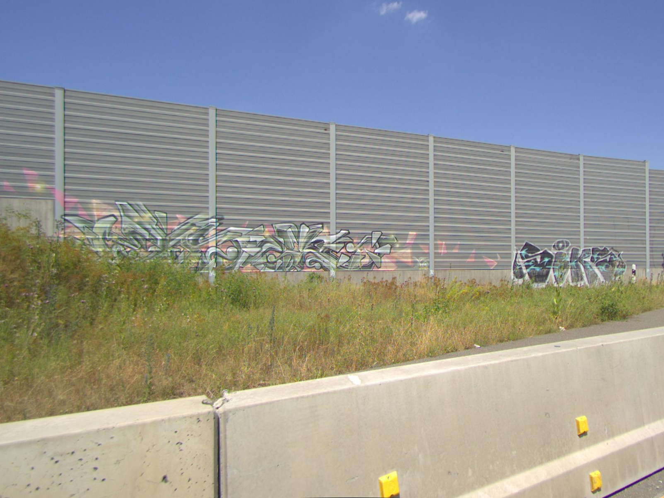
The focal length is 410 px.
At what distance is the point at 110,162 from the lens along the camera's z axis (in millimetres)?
12079

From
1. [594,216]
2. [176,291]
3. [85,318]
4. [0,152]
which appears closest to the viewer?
[85,318]

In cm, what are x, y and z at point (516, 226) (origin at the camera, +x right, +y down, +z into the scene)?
(782, -92, 1695)

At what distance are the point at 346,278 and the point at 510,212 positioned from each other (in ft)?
25.5

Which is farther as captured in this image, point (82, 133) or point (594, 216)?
point (594, 216)

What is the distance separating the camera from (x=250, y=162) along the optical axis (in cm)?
1338

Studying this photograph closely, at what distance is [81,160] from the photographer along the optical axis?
470 inches

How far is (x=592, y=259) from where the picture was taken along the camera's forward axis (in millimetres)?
18352

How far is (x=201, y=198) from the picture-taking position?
12933 mm

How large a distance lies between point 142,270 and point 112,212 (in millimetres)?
4376

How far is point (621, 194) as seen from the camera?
1881 centimetres

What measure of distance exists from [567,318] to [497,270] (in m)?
7.59

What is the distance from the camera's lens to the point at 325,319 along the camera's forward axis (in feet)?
23.4

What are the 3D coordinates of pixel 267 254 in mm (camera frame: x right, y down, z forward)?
(-2119, 165, 13567)

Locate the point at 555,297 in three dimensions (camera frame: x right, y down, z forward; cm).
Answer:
(535, 112, 950)

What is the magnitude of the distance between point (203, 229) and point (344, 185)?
4.96 metres

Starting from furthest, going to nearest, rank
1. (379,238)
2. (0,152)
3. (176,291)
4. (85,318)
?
(379,238), (0,152), (176,291), (85,318)

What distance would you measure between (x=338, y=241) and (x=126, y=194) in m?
6.66

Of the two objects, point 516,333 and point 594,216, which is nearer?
point 516,333

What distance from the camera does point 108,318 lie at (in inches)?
263

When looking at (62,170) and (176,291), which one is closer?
(176,291)

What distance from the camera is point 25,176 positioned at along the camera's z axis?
11446mm

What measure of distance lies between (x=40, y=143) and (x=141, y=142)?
2466 mm
